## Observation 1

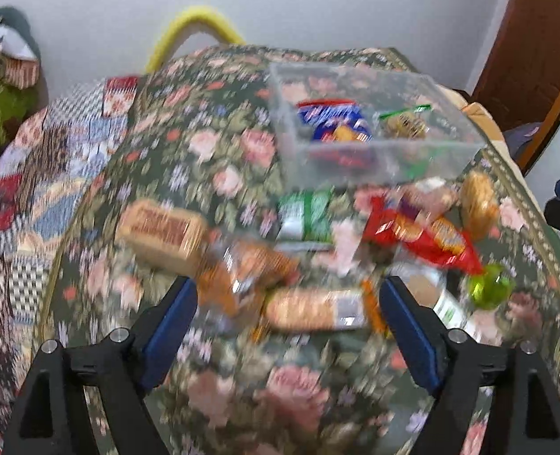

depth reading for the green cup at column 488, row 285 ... 20.5 centimetres
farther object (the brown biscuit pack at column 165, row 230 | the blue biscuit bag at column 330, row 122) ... the blue biscuit bag
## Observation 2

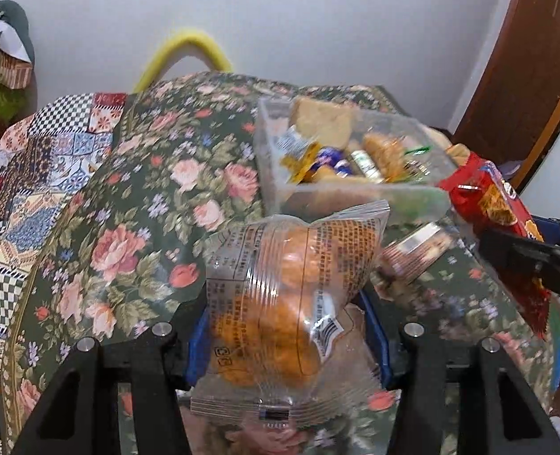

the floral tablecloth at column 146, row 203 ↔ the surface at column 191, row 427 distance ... 23.1 centimetres
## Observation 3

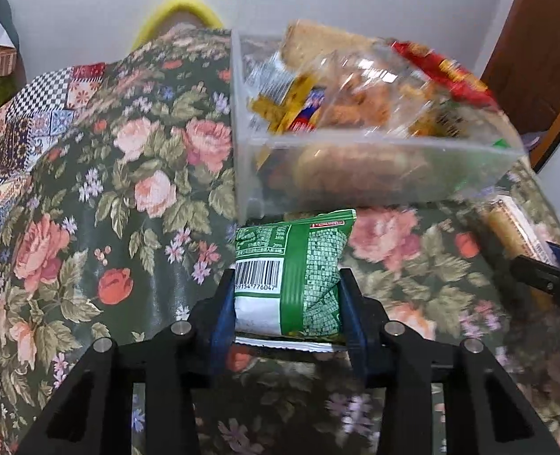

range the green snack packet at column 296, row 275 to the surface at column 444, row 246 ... 14.1 centimetres
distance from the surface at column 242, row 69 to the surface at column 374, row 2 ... 150.4 centimetres
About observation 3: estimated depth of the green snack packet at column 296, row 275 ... 10.7 centimetres
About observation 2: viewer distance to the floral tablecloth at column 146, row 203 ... 28.0 centimetres
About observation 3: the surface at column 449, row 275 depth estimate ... 16.7 centimetres
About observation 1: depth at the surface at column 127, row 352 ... 6.6 centimetres
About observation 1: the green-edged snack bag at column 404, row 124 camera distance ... 30.8 centimetres
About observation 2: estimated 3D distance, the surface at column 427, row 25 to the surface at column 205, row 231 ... 189.9 centimetres
